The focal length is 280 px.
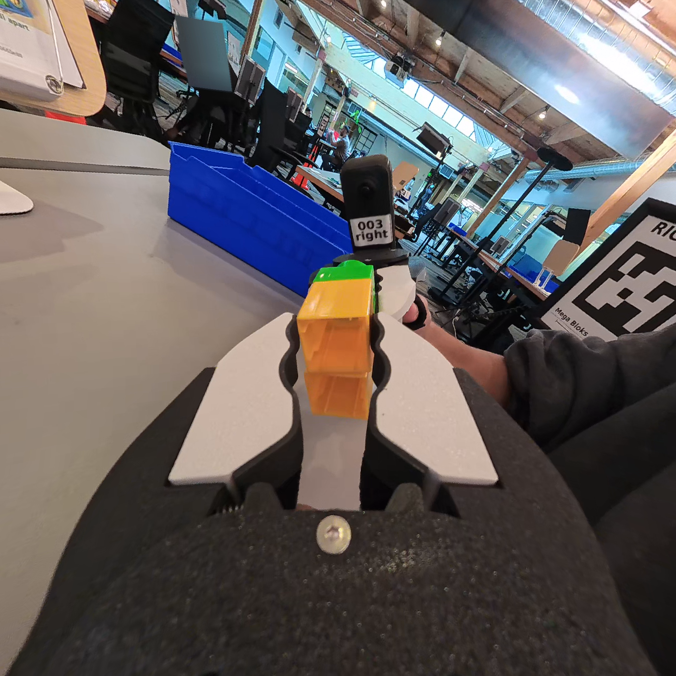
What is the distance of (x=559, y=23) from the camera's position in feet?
8.236

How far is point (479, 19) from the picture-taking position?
2.961 m

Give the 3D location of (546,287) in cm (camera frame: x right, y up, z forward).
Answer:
(181.7, 44.4, 247.5)

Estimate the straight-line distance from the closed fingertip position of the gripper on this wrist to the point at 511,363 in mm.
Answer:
412

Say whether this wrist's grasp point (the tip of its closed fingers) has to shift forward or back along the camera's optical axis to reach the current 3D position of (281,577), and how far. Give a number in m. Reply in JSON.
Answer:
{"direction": "back", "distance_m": 0.099}

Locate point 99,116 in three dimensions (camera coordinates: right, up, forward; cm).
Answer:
(-204.2, 190.0, 243.1)

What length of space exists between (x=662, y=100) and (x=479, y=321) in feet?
8.176

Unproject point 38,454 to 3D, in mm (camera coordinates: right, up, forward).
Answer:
(-171, -66, 162)

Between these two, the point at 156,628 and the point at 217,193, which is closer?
the point at 156,628

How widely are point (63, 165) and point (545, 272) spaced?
2955mm

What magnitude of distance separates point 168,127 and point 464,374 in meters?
4.830

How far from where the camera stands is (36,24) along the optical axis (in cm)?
23.8

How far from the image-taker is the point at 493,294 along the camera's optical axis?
3429 millimetres

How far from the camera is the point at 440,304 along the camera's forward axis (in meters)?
3.868

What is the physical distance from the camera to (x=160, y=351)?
25.3cm

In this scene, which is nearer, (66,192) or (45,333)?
(45,333)

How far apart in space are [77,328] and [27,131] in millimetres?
446

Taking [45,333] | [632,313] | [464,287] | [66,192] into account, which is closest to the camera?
[45,333]

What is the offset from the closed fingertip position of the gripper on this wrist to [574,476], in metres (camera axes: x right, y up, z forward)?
(0.297, -0.183, 0.212)

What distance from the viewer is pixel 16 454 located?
0.157 meters

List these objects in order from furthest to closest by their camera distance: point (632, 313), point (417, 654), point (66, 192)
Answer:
point (632, 313)
point (66, 192)
point (417, 654)

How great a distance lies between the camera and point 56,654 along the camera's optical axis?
40 mm

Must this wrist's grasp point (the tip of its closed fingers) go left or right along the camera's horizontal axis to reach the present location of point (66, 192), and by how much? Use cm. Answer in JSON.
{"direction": "left", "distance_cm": 34.4}

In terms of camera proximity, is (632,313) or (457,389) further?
(632,313)

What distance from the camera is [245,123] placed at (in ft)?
9.746

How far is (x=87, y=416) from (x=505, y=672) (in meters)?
0.241

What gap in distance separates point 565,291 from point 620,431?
0.426 metres
